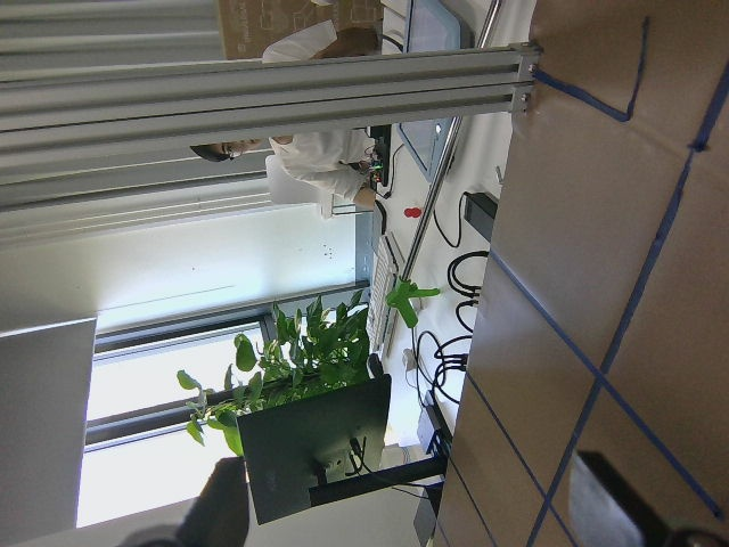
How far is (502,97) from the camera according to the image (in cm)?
55.5

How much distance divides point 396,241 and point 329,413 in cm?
46.0

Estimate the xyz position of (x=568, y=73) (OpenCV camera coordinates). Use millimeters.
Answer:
(195, -193, 511)

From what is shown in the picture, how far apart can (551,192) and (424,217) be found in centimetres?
37.6

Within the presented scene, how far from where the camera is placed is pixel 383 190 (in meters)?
1.342

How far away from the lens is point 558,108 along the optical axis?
53.4 cm

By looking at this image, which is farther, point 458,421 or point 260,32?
point 260,32

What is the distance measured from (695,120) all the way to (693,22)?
0.069 meters

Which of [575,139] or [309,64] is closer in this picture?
[309,64]

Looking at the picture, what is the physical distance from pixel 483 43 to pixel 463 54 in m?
0.230

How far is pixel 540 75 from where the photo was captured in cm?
54.1

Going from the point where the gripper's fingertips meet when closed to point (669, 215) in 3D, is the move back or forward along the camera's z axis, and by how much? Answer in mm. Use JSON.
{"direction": "forward", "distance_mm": 268}

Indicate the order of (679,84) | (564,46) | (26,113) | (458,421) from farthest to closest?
1. (458,421)
2. (564,46)
3. (26,113)
4. (679,84)

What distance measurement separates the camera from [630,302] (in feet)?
1.599

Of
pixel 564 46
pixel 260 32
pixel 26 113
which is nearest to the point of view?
pixel 26 113

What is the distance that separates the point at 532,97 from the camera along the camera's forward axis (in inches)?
22.19

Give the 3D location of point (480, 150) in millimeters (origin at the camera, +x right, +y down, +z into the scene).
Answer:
(181, -196, 846)

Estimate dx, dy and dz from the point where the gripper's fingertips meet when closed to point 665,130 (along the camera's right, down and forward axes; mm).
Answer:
(224, -171, 257)

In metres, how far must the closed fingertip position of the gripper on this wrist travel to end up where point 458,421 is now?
0.819

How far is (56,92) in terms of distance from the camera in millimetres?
428

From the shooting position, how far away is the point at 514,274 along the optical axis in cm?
67.1

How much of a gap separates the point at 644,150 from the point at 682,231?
7.5 cm

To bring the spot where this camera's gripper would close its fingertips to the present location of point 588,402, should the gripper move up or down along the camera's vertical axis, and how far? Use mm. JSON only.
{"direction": "down", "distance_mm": 83}

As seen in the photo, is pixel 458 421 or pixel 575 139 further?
pixel 458 421

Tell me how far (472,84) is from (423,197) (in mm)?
575

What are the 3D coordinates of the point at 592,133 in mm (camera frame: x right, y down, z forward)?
(211, -131, 495)

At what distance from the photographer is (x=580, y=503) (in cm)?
13.8
